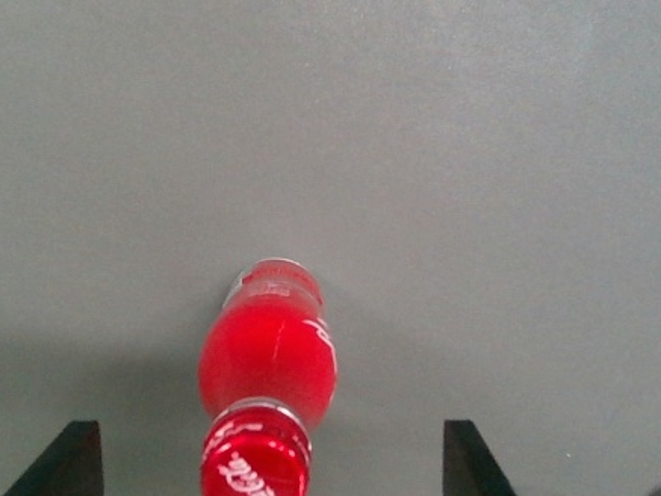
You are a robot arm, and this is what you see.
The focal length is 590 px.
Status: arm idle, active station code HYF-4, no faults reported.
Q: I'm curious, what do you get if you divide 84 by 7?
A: 84 divided by 7 is 12.
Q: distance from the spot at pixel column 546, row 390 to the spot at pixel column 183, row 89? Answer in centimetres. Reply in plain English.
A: The distance from the spot at pixel column 546, row 390 to the spot at pixel column 183, row 89 is 26.4 cm.
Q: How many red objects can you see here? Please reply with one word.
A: One
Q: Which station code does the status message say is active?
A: The active station code is HYF-4.
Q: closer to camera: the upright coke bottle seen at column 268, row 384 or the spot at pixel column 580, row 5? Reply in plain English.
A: Comparing how far the upright coke bottle seen at column 268, row 384 and the spot at pixel column 580, row 5 are from the camera, the nearer is the upright coke bottle seen at column 268, row 384.
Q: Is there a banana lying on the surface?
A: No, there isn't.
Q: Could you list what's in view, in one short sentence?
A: There is a red Coke bottle on a plain grey surface, with two dark gripper fingers at the bottom edge.
